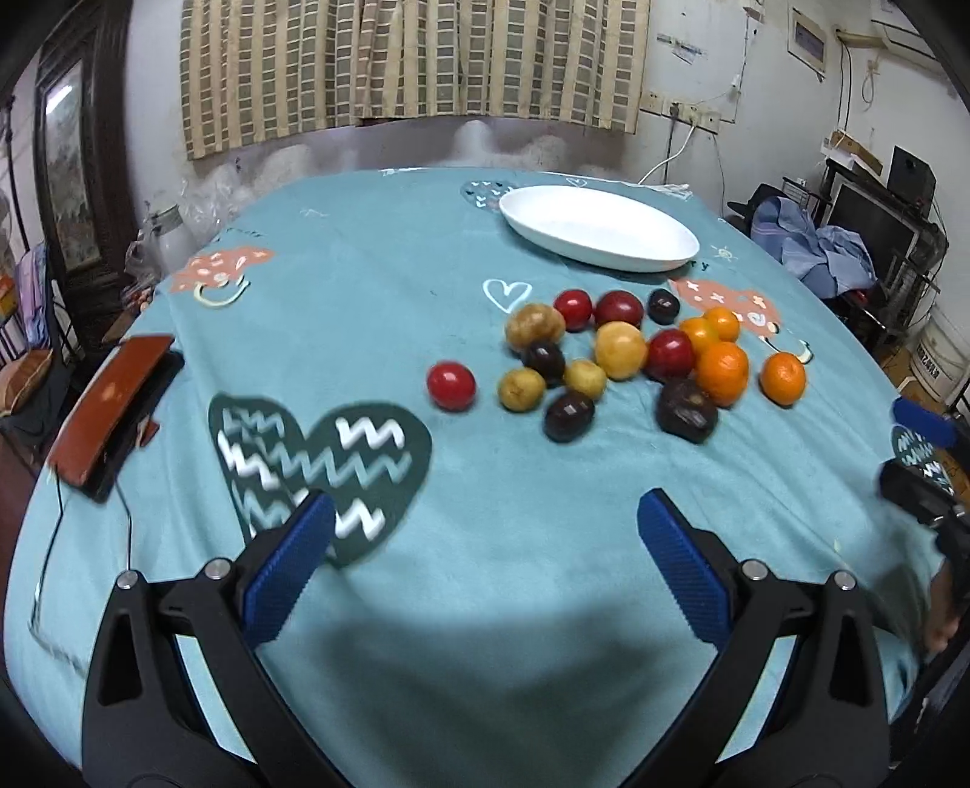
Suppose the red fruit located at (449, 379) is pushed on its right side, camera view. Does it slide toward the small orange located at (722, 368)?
No.
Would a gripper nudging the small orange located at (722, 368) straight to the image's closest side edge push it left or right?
Right.
